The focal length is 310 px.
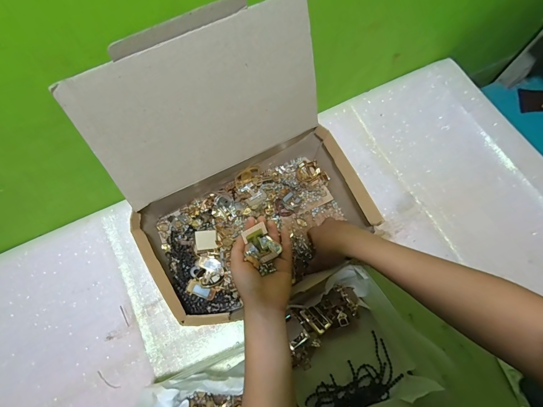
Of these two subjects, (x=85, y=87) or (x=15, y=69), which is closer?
(x=15, y=69)

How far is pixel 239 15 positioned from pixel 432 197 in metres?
0.440

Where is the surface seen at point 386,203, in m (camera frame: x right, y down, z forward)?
(0.204, 0.000, 0.571)

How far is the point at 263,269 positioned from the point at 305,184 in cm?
20.7

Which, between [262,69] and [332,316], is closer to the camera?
[262,69]

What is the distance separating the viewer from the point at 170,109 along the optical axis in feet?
1.256

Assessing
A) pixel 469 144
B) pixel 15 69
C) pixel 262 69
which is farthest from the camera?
pixel 469 144

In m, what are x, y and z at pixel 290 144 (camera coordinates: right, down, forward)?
(0.030, -0.100, 0.527)

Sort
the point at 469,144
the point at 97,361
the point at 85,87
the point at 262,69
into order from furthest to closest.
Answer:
the point at 469,144 > the point at 97,361 > the point at 262,69 > the point at 85,87

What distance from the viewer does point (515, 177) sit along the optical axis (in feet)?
1.900

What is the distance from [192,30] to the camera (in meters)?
0.343

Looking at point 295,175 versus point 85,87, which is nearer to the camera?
point 85,87

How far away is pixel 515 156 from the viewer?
589mm

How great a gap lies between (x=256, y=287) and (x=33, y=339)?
1.312 ft

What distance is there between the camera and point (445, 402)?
0.466m

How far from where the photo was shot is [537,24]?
2.449ft

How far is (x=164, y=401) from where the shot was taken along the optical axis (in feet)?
1.293

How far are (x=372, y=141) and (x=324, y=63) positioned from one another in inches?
7.65

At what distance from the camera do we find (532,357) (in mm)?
275

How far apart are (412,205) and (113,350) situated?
56.4cm

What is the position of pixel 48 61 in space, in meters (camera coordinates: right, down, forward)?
(-0.227, -0.143, 0.296)

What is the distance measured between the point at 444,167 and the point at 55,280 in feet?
2.370

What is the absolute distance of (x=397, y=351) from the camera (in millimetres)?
473
